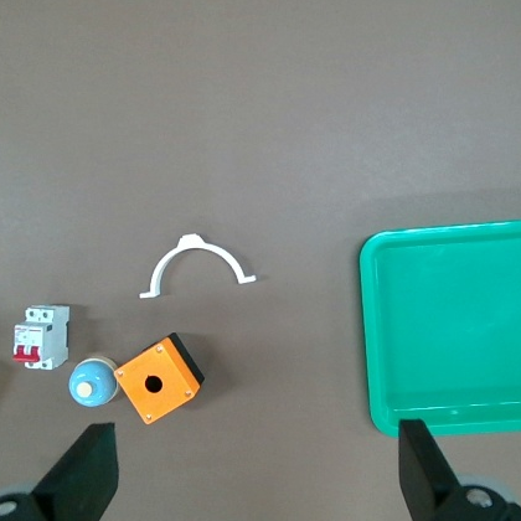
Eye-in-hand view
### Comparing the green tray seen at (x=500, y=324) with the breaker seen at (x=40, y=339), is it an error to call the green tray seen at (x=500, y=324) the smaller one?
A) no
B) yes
B

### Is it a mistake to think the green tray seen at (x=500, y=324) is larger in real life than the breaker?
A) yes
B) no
B

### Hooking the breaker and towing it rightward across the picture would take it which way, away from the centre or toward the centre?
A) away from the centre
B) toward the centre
B

